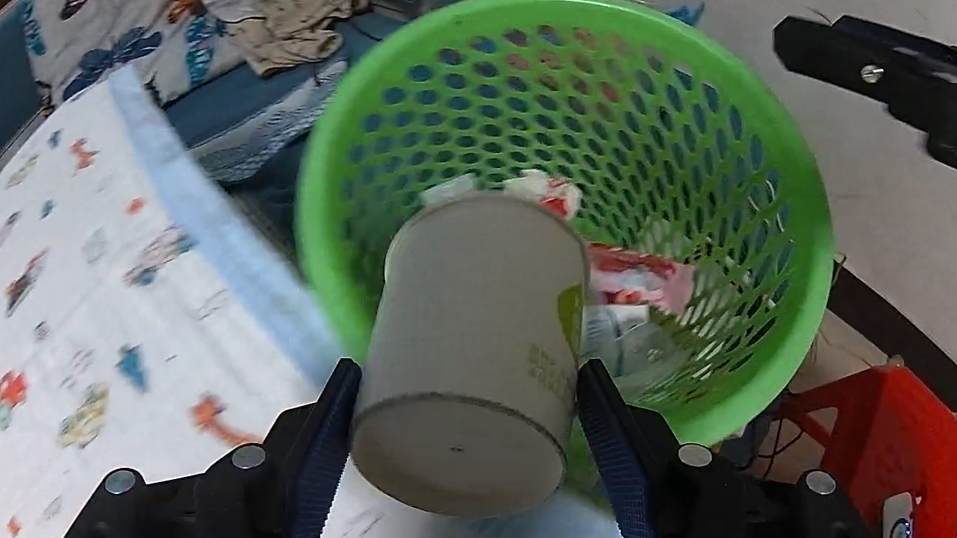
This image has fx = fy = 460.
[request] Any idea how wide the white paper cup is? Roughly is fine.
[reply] 2 inches
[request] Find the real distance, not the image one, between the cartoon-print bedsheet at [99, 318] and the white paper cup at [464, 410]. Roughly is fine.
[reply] 9 inches
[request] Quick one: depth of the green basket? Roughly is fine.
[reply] 12 inches
